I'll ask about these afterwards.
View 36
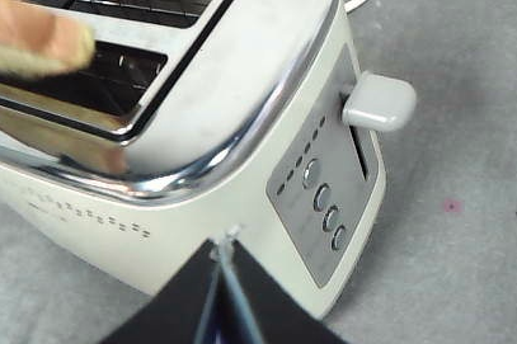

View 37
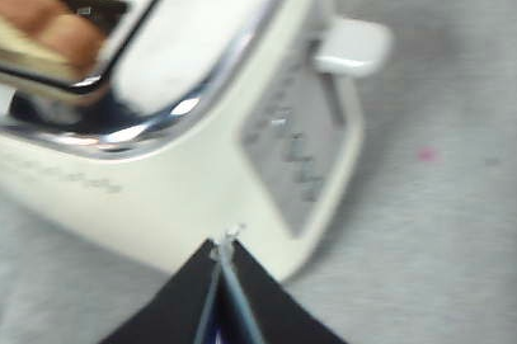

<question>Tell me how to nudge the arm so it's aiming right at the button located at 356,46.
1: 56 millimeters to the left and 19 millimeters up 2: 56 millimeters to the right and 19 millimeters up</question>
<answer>2</answer>
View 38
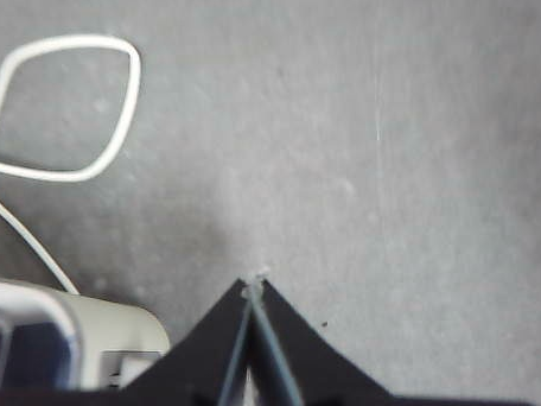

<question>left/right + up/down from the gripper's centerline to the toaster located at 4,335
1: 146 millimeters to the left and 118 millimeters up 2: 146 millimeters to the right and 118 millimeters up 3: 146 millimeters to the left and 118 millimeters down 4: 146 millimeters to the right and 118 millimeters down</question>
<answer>3</answer>
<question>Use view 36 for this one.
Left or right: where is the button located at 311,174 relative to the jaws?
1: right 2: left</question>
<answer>1</answer>
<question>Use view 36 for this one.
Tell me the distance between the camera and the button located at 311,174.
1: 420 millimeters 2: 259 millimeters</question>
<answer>2</answer>
